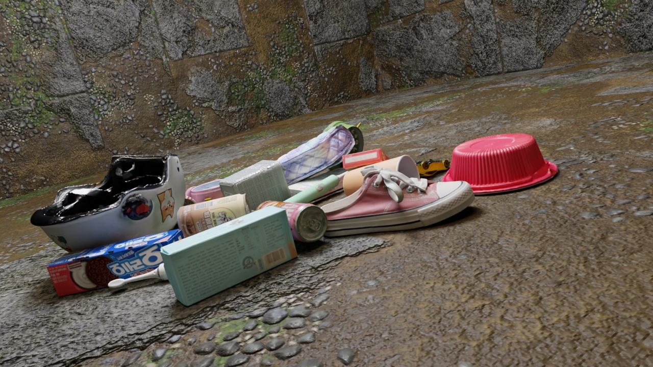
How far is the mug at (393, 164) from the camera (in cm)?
83.7
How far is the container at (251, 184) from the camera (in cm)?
98.1
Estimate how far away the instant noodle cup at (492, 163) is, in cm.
81.0
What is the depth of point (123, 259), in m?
0.72
